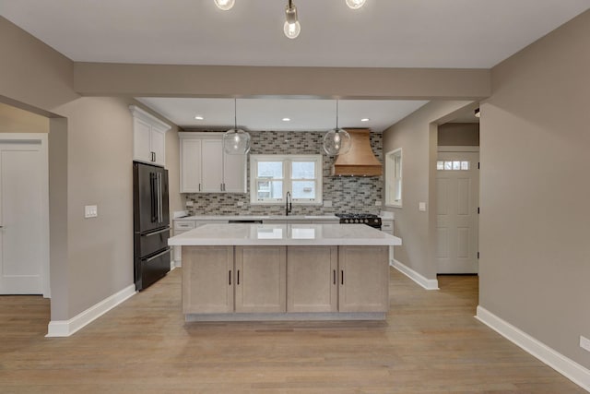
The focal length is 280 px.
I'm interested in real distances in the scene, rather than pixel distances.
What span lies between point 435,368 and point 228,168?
4.57 meters

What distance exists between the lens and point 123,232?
371 cm

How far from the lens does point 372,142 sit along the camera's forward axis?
5.98 meters

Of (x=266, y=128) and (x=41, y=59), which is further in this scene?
(x=266, y=128)

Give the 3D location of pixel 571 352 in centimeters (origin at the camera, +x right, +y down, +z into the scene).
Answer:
(209, 118, 214)

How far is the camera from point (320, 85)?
2.94 metres

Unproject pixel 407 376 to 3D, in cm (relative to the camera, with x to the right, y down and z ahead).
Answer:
(85, 137, 215)

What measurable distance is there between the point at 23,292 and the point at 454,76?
5946 millimetres

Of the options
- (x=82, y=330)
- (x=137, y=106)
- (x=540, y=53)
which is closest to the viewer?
(x=540, y=53)

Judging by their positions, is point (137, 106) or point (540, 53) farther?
point (137, 106)

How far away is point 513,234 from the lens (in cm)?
266

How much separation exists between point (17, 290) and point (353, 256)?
14.6ft

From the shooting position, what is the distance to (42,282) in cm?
379

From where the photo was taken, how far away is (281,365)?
7.48 feet

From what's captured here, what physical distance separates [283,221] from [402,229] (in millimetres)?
2178

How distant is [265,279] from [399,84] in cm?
249

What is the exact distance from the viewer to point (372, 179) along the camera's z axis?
6016 mm

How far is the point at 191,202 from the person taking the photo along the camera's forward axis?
5.81 metres

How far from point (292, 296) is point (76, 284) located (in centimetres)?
222

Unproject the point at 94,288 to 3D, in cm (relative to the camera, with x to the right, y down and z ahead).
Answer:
(-223, 102, 314)

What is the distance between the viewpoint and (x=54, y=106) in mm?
2615

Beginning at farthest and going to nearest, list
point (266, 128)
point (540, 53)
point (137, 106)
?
1. point (266, 128)
2. point (137, 106)
3. point (540, 53)
